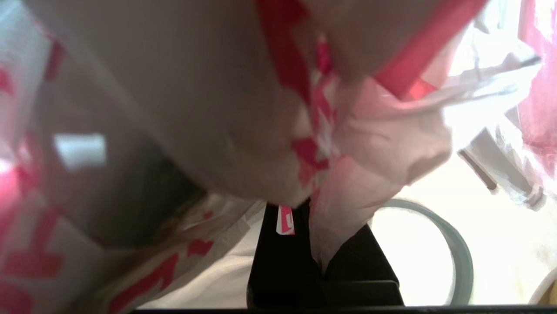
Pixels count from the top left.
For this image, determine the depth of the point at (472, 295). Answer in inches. Approximately 15.5 inches.
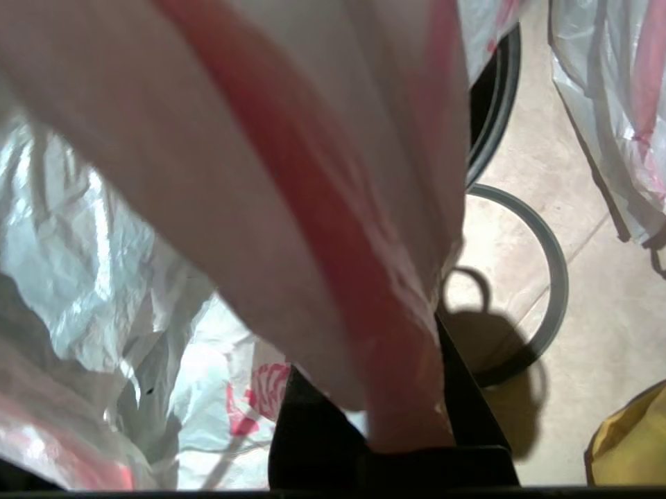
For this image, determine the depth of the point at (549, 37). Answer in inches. Approximately 20.5 inches.
